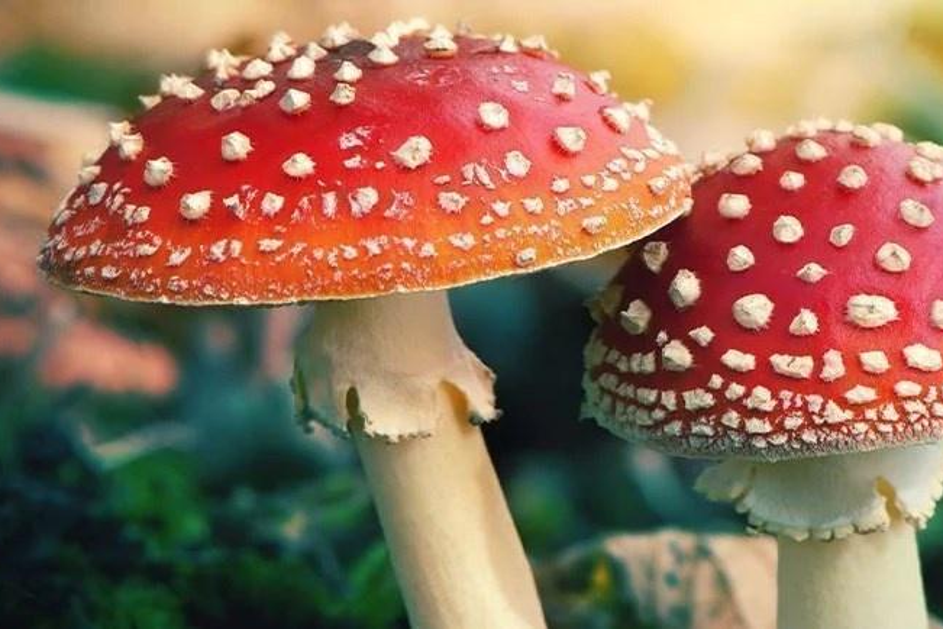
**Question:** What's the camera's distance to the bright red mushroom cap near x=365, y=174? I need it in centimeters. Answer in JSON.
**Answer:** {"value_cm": 30.2}

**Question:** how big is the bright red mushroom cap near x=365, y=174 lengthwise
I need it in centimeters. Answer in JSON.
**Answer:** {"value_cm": 10.3}

